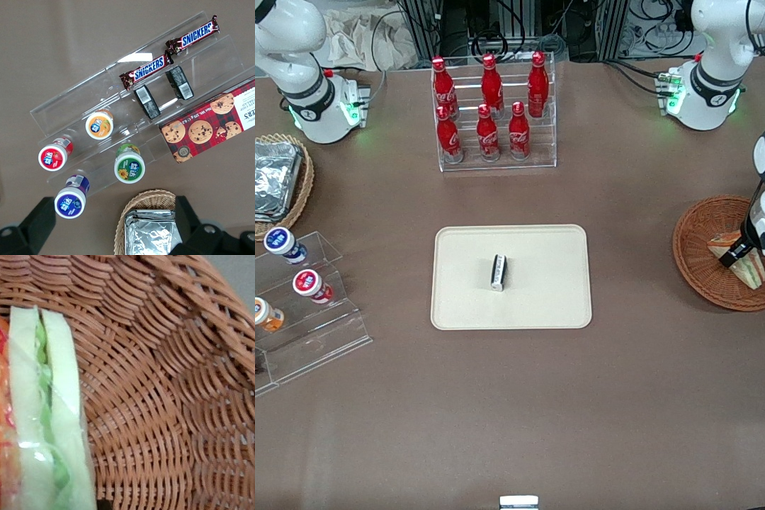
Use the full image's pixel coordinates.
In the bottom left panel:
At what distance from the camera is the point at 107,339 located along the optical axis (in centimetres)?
20.2

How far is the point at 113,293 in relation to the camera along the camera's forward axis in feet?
0.610

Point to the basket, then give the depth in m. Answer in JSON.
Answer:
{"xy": [195, 405], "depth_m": 0.206}

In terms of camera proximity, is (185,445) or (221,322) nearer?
(221,322)

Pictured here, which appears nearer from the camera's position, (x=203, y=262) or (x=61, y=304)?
(x=203, y=262)

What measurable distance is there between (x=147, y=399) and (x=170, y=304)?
5.6 cm

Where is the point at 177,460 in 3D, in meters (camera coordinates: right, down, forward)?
(0.028, 0.044, 0.214)

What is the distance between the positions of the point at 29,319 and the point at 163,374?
0.267 ft

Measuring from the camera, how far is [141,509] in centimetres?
21.1

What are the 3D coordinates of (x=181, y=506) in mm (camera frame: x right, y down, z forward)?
(31, 72, 217)

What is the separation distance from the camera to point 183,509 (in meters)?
0.218

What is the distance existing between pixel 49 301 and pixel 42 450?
0.307 ft

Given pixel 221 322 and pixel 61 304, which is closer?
pixel 221 322

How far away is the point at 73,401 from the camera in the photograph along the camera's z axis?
0.144 metres

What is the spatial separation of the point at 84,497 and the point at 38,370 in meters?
0.052

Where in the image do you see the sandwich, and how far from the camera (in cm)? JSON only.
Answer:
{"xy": [19, 481], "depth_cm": 12.2}

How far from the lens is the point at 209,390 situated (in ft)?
0.638

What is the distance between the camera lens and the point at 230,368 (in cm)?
18.0

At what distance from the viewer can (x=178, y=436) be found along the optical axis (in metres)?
0.215
